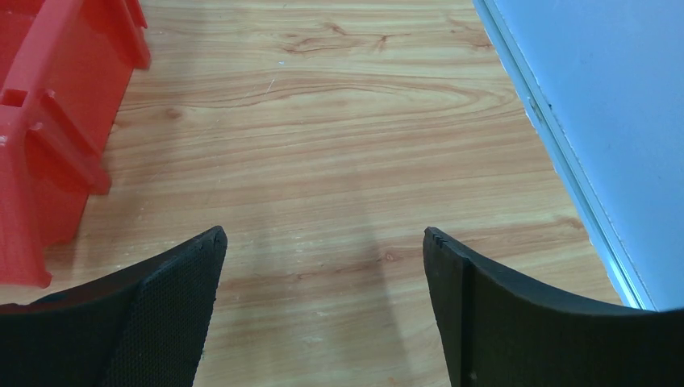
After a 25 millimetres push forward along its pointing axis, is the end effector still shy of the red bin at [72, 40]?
yes
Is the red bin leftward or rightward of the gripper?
Relative to the gripper, the red bin is on the left.
